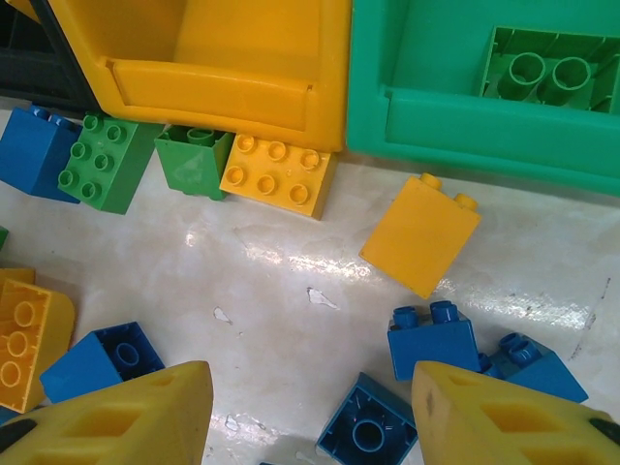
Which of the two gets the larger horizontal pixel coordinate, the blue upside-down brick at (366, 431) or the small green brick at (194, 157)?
The blue upside-down brick.

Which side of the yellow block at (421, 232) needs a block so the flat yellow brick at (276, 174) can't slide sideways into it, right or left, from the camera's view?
Left.

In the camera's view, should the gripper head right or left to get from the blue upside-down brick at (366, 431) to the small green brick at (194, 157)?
Left.

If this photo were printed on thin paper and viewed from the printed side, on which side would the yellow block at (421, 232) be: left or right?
Right.

